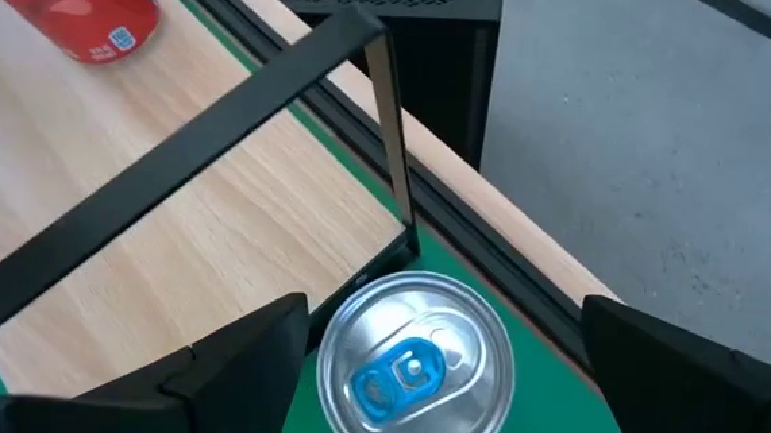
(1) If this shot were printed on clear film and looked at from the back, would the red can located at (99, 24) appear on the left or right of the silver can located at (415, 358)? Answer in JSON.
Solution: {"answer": "right"}
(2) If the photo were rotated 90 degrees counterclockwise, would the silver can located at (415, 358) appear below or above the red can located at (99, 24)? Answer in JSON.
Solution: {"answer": "above"}
